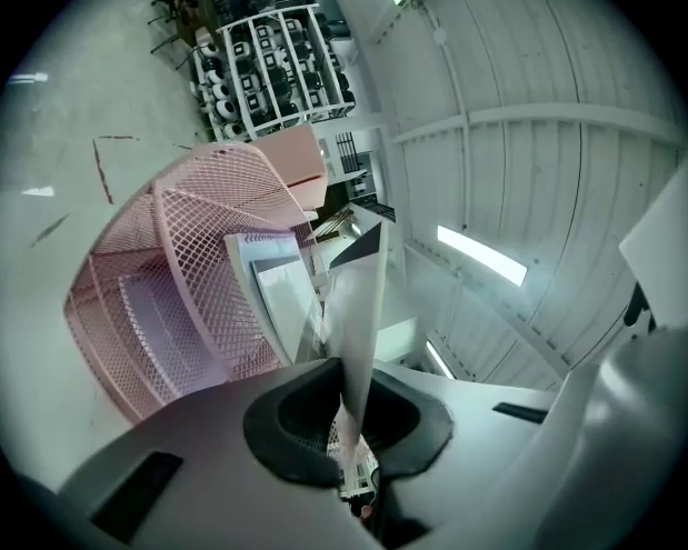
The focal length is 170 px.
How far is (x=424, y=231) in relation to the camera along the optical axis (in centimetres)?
287.5

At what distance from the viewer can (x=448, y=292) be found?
272.1 centimetres

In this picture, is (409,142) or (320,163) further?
(409,142)

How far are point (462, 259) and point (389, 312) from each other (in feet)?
6.235

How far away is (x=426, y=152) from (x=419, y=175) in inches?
16.07

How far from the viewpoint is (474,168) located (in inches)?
55.08

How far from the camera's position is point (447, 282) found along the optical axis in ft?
8.760

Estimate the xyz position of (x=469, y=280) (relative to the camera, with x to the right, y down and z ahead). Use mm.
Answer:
(1770, 79, 2046)

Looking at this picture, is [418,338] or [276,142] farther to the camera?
[418,338]

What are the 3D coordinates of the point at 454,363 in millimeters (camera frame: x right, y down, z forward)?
(2256, 1829, 2848)

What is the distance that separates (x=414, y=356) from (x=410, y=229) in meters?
3.299

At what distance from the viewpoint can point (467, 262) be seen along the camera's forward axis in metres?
2.066

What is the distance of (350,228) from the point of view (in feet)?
19.129

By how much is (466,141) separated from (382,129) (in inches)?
61.22

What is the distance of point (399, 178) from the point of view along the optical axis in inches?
106.08

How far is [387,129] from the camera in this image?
2226 mm

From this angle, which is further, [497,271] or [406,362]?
[406,362]
